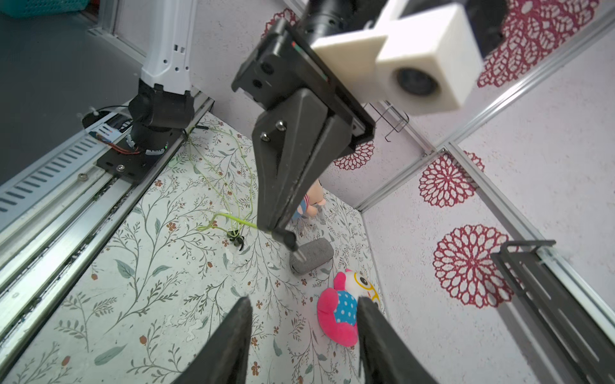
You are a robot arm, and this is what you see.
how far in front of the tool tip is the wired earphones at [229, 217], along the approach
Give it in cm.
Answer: 32.9 cm
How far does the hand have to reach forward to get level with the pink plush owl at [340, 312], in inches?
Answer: 9.6 in
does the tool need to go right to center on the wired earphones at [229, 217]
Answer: Nope
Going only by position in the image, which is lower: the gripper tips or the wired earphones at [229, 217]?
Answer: The gripper tips
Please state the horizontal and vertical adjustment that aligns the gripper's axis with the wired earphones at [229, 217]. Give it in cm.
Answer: Left: 16.8 cm; down: 17.3 cm
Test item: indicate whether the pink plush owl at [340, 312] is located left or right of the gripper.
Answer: Right
